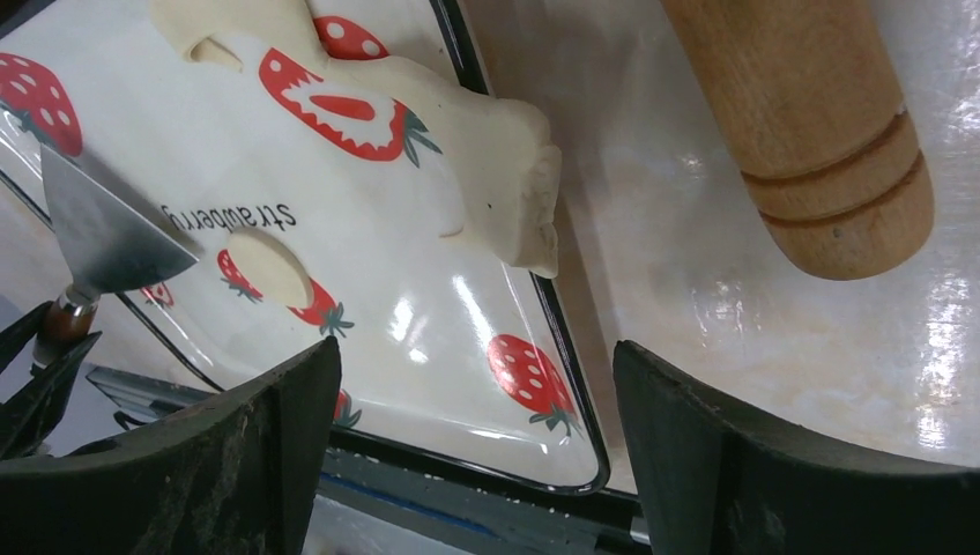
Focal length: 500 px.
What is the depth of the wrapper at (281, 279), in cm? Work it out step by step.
Physical size ≈ 5.1 cm
Edge pixels: (234, 231), (308, 306)
Apparent size = √((308 - 234)² + (306 - 231)²) = 105 px
Distance from the camera = focal length × physical size / apparent size = 500 × 5.1 / 105 = 24.3 cm
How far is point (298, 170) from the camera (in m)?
0.195
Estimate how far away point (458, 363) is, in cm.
23.7
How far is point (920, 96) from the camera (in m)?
0.098
